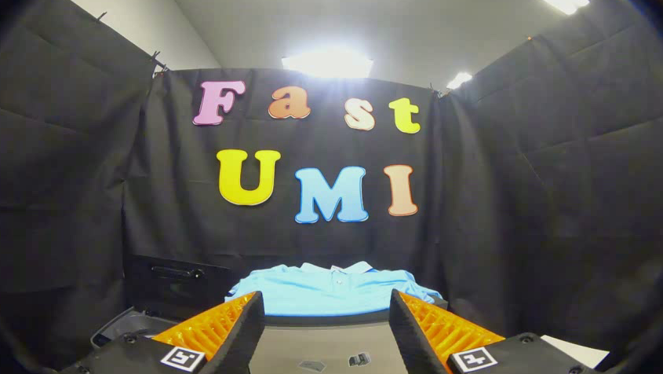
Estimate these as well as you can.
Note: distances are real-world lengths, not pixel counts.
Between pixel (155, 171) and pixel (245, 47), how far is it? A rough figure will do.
235 centimetres
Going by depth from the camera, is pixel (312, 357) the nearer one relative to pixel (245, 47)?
yes
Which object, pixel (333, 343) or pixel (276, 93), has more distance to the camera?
pixel (276, 93)
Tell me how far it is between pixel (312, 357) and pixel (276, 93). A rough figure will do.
142 centimetres
